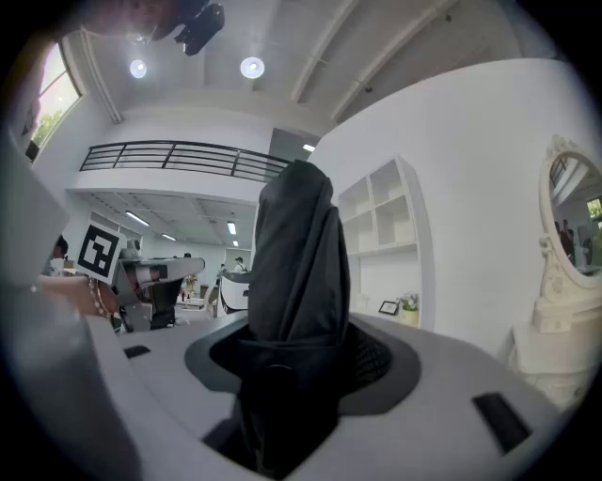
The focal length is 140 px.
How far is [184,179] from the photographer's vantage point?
6.778 feet

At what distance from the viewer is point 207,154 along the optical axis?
2.517m

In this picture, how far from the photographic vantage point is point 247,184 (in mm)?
2568

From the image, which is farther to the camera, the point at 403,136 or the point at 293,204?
the point at 403,136

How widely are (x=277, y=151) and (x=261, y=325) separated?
548.4 cm

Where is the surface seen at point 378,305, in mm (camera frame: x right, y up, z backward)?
(667, -569, -1097)

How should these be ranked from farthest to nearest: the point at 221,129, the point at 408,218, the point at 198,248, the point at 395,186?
the point at 198,248 → the point at 221,129 → the point at 395,186 → the point at 408,218

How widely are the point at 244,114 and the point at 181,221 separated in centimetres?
388.0

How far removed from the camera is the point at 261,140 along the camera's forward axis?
3.274 m

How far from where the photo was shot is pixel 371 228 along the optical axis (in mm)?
1299

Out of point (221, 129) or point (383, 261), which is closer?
point (383, 261)

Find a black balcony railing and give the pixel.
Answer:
(178, 157)

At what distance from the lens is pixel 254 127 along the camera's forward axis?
3239 millimetres

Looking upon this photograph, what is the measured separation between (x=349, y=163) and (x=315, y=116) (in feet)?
13.692

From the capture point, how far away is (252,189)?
2593mm

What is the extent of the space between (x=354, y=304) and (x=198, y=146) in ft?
13.586

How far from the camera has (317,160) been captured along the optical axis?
2713 millimetres

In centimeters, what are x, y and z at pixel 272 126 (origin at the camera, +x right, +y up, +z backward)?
(-90.4, 343.0, -349.6)
